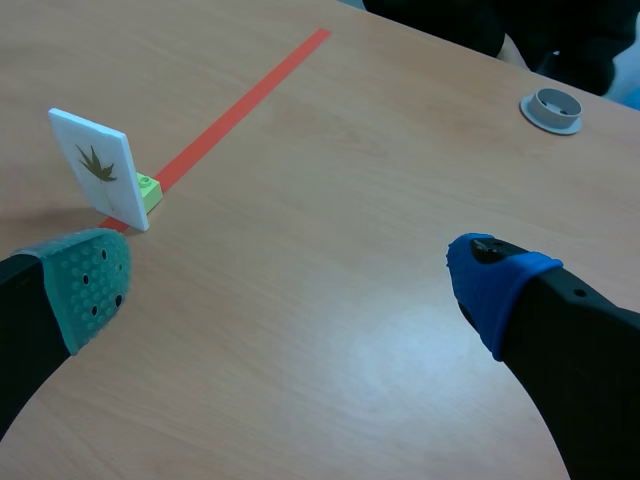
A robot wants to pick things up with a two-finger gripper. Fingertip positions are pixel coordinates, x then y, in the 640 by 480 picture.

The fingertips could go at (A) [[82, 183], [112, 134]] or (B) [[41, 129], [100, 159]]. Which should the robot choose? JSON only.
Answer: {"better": "A", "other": "finger_hits_object"}

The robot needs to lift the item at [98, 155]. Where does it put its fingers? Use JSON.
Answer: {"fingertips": [[44, 140], [156, 173]]}

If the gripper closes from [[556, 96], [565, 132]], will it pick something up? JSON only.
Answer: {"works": true}

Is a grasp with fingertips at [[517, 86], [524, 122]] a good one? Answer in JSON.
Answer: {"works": false, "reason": "slips"}

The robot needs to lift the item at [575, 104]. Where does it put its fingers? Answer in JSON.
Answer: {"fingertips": [[523, 96], [581, 127]]}

